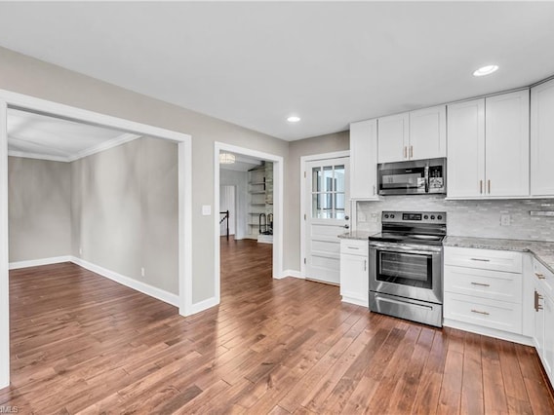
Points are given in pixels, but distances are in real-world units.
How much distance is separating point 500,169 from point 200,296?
3710mm

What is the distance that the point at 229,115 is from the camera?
3.44m

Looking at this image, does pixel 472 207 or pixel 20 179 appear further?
pixel 20 179

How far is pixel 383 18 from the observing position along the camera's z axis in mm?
1605

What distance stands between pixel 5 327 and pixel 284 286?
3078 mm

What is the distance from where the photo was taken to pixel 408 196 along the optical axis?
3.50 m

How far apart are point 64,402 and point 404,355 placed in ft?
8.50

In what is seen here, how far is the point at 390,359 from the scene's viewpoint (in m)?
2.21

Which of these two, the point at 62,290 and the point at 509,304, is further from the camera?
the point at 62,290

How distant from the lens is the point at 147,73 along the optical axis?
2.37 metres

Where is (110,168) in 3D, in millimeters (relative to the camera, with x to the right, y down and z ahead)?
(-2977, -714, 4880)

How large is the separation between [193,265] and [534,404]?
3.24 meters

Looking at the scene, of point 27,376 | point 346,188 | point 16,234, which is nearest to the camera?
point 27,376

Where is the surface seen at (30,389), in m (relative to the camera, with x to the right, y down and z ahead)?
(-1.78, 1.32, 2.00)

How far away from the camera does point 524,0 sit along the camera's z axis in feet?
4.75

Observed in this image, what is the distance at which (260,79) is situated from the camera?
8.05 ft

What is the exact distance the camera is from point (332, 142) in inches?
170

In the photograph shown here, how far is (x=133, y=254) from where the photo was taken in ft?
14.1

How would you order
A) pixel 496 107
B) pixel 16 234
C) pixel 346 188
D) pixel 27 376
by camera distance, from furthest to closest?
1. pixel 16 234
2. pixel 346 188
3. pixel 496 107
4. pixel 27 376

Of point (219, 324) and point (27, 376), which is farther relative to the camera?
point (219, 324)

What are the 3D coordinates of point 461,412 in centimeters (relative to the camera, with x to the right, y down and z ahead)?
(119, 131, 163)

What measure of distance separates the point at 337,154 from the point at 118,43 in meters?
3.14

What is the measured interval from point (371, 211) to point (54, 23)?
12.4 feet
